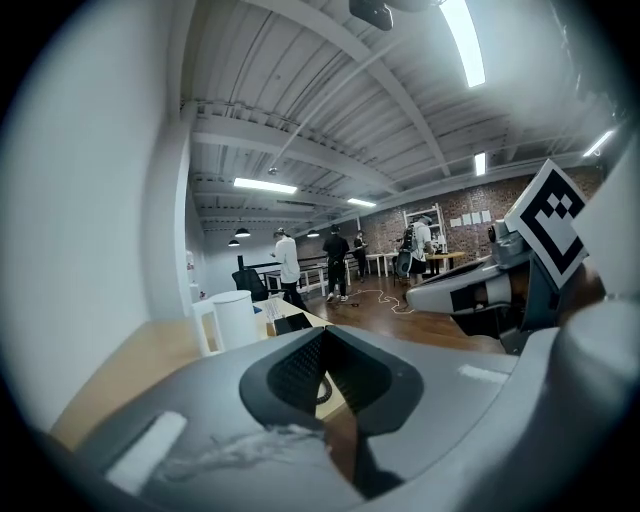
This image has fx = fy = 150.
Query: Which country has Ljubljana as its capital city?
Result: Slovenia
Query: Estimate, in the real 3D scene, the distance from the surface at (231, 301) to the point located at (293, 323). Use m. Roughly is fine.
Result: 0.2 m
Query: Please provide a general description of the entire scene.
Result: The image is a wide, fisheye view of an indoor workspace with a wooden floor, a white beamed ceiling and a brick wall. Several people are standing among tables in the background. Grey gripper parts, a white vessel with a handle and a panel with a black and white marker occupy the nearer part of the view.
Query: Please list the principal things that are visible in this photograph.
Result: The photograph shows several people, tables, an office chair, a white vessel with a handle, ceiling lights, a brick wall and parts of robotic equipment.
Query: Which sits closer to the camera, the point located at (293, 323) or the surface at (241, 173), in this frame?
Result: the point located at (293, 323)
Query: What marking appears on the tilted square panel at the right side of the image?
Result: The panel bears a black and white pattern of blocky squares resembling a fiducial marker.
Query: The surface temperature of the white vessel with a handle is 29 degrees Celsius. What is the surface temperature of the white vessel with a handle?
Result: 29 degrees Celsius
